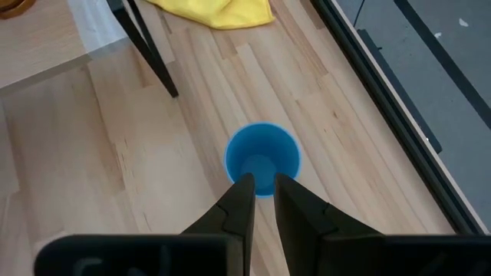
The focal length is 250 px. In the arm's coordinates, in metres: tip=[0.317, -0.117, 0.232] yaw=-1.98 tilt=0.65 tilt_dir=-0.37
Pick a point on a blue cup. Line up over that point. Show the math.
Blue cup: pixel (261, 149)
Going straight down, the gripper lands at: (256, 204)
Offset right in the picture ≈ 0.009 m
Offset up in the picture ≈ 0.070 m
Picture right, in the arm's axes = (cos(yaw), sin(yaw)) = (cos(-1.98), sin(-1.98)) = (-0.398, -0.917)
Picture up, in the arm's axes = (-sin(yaw), cos(yaw)) = (0.917, -0.398)
Move = offset right · picture right + offset up · picture up = 0.009 · (-0.398, -0.917) + 0.070 · (0.917, -0.398) = (0.061, -0.036) m
Goal = tip + move = (0.317, -0.117) + (0.061, -0.036) = (0.378, -0.153) m
Length of the move = √(0.061² + (-0.036)²) = 0.071 m
Lined up before moving (within 0.02 m)? 0.071 ≥ 0.02, so no
